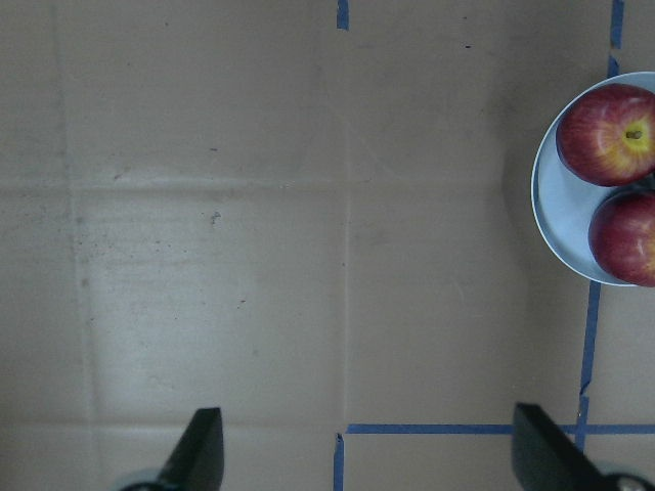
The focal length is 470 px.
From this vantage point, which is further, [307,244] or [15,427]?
[15,427]

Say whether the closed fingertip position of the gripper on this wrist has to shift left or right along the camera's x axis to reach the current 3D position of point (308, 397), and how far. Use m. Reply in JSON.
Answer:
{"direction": "left", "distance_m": 0.035}

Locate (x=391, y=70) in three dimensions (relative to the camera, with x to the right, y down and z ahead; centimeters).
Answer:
(5.0, -14.9, 40.9)

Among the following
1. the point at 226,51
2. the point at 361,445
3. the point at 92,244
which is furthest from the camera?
the point at 361,445

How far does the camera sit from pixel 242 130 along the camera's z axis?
1.370 feet

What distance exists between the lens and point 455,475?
466mm

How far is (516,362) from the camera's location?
0.448 m

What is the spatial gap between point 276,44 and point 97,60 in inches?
6.16

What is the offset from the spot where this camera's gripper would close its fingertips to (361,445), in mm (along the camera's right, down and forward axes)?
(17, 139, 302)

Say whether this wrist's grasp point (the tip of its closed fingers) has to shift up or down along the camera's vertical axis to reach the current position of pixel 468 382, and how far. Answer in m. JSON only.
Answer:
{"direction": "down", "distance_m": 0.073}

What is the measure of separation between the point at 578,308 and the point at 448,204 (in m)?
0.158

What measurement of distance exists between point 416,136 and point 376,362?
213mm

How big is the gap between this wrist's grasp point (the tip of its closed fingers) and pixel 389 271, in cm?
28.1

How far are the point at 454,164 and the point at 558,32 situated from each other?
14.0cm

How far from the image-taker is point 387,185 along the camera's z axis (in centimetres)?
42.4

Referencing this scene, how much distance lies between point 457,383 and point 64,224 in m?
0.394

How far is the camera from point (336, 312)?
0.442 m

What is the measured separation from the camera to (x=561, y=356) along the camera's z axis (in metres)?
0.447

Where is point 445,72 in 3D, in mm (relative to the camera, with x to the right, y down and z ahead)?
(97, -147, 408)

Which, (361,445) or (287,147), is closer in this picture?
(287,147)

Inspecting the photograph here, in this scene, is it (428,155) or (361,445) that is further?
(361,445)

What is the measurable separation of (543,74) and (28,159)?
46.1 centimetres

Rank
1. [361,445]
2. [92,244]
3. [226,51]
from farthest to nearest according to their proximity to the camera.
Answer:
1. [361,445]
2. [92,244]
3. [226,51]

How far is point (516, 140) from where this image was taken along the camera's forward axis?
0.417 meters

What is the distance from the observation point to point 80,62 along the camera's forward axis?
1.343ft

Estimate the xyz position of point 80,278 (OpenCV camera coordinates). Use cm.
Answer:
(-23.5, 3.4, 43.9)

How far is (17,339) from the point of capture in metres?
0.448
